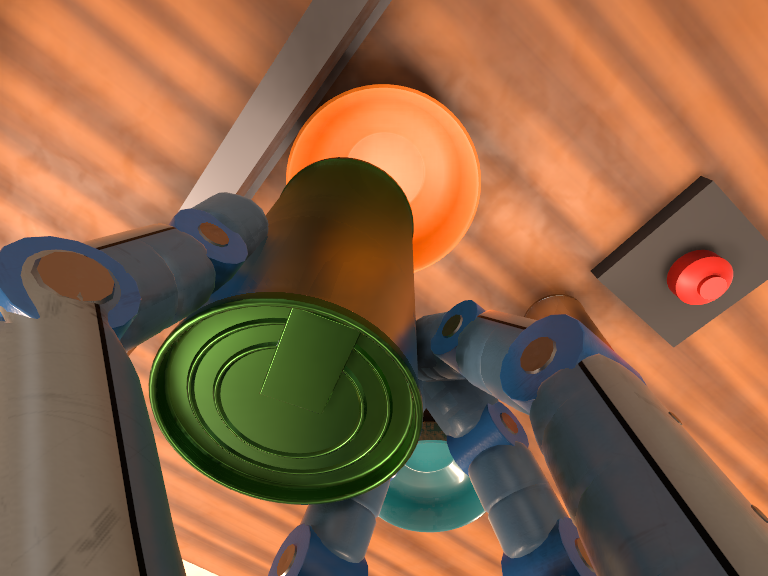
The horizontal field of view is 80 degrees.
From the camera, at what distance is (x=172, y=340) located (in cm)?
8.7

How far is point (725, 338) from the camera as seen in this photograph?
436 mm

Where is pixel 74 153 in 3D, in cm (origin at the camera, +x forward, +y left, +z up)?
(36.8, 24.9, 10.8)

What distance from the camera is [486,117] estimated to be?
349 millimetres

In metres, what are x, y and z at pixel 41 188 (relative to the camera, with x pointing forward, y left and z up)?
(0.382, 0.286, 0.083)

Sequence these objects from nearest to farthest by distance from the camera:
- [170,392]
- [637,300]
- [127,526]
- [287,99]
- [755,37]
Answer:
1. [127,526]
2. [170,392]
3. [287,99]
4. [755,37]
5. [637,300]

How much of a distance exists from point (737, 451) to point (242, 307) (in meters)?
0.615

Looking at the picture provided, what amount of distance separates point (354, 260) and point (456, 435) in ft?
0.189

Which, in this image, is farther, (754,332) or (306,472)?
(754,332)

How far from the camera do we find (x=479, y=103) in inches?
13.55

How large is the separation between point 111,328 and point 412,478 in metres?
0.507

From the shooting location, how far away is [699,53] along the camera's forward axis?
1.068 feet

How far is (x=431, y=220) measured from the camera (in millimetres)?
367

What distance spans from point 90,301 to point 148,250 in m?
0.018

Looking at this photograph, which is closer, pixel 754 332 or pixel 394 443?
pixel 394 443

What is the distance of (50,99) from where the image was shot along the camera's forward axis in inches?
13.76

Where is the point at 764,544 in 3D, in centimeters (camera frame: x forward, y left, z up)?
(4.2, -3.5, -2.3)

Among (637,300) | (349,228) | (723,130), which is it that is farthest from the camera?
(637,300)

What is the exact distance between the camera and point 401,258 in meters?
0.130

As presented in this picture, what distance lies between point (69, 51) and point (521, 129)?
34.0 cm

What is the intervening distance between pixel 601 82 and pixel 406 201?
0.244 m

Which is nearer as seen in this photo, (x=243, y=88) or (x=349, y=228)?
(x=349, y=228)

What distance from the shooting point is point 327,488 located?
0.111 metres
